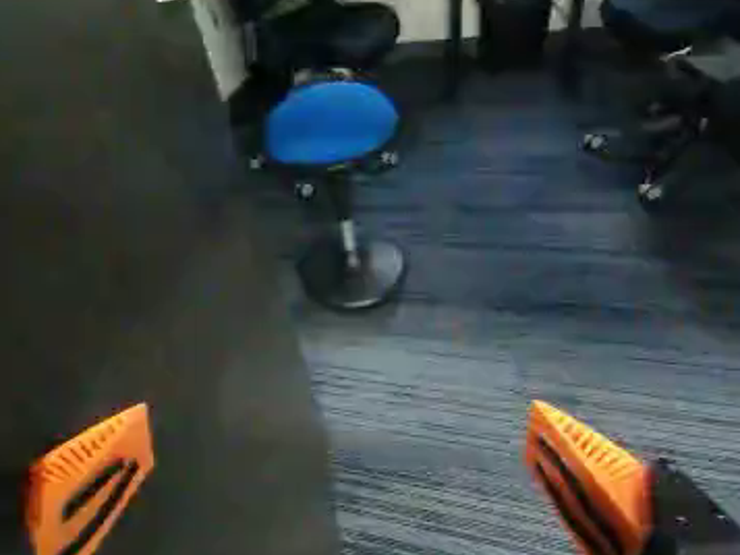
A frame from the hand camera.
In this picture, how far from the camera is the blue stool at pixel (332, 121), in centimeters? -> 115.5 centimeters
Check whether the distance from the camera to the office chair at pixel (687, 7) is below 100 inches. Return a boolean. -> true
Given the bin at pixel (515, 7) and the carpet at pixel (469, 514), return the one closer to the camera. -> the carpet
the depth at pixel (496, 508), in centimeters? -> 101.0 centimeters
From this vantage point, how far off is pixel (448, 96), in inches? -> 97.5 inches
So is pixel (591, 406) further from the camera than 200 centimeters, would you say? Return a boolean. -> false
